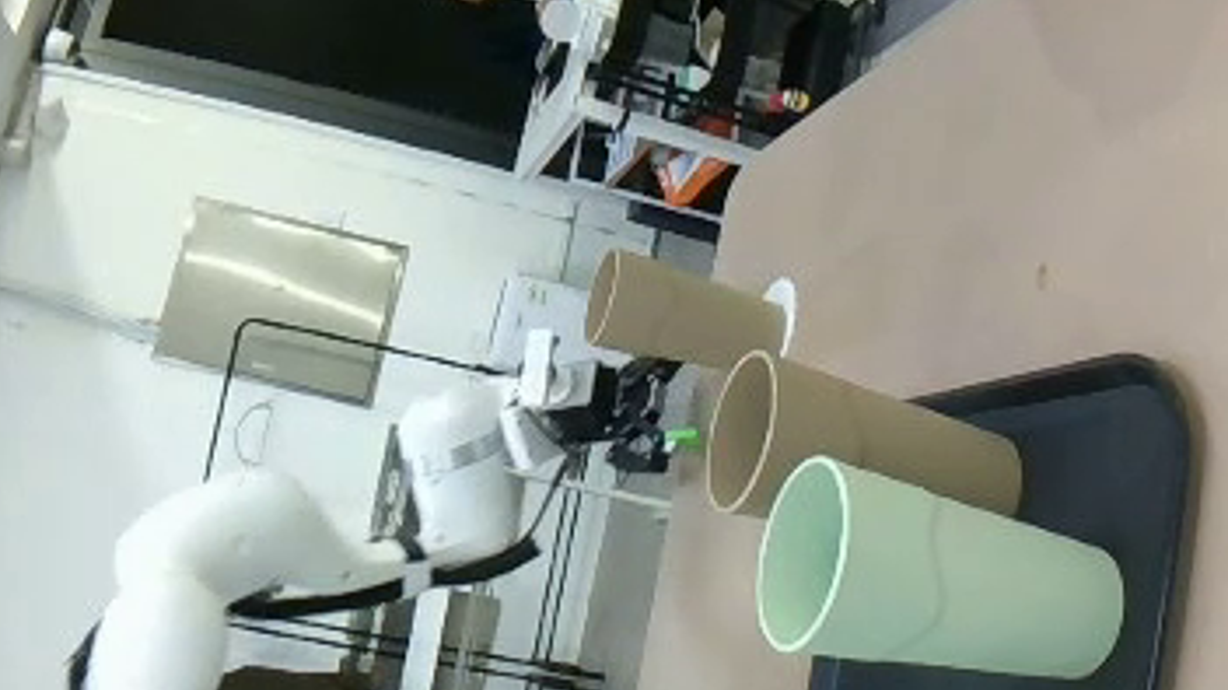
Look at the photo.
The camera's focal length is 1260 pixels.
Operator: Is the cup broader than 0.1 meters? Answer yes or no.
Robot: no
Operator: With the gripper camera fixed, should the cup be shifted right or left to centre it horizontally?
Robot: left
